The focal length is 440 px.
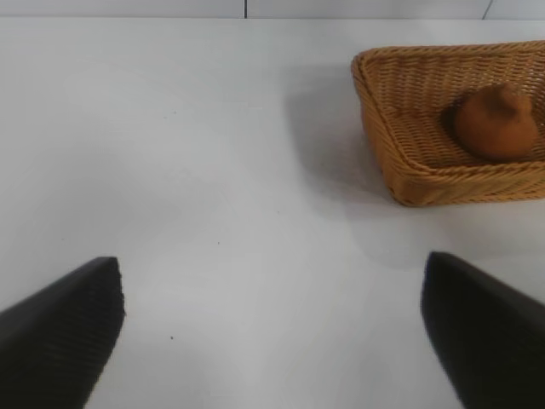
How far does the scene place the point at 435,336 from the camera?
0.118 metres

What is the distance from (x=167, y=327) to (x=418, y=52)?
1.266 feet

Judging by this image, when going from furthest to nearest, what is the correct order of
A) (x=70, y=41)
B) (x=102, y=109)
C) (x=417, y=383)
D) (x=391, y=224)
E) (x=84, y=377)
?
(x=70, y=41), (x=102, y=109), (x=391, y=224), (x=417, y=383), (x=84, y=377)

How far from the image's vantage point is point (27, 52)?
1.911 feet

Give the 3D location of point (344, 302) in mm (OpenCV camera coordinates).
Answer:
(58, 96, 384)

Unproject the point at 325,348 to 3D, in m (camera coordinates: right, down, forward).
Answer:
(0.039, 0.125, 0.358)

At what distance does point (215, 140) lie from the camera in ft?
1.652

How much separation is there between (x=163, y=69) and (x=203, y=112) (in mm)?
101

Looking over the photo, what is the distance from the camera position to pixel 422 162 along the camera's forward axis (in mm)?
489

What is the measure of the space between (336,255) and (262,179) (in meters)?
0.117

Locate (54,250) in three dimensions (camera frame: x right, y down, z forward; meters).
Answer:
(-0.201, 0.052, 0.397)

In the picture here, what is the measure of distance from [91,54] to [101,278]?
561 millimetres

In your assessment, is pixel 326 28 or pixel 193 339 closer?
pixel 193 339

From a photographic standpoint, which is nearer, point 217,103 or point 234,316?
point 234,316

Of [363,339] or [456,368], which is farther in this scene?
[363,339]

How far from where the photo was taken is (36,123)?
500 millimetres

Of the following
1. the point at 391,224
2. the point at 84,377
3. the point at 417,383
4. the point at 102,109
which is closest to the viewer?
the point at 84,377

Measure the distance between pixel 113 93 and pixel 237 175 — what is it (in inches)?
7.96

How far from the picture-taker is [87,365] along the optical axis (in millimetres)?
104

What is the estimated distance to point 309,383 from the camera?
34.0cm

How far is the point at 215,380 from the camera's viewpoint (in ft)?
1.104

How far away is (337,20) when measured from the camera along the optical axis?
2.265ft

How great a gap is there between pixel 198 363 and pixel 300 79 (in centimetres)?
38.7
